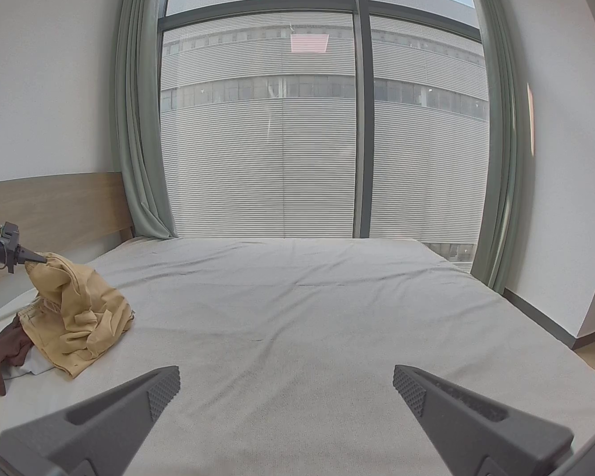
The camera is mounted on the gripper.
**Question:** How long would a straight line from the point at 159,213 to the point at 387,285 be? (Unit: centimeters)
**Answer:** Roughly 144 centimeters.

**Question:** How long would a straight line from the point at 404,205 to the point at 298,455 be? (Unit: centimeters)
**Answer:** Roughly 150 centimeters.

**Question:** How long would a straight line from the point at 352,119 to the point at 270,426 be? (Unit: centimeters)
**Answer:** Roughly 164 centimeters.

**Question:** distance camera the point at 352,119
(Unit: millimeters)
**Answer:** Its depth is about 1446 millimeters.

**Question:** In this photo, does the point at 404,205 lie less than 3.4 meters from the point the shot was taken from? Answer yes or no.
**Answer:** yes

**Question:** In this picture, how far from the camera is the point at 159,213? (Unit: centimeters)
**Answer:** Close to 141 centimeters.

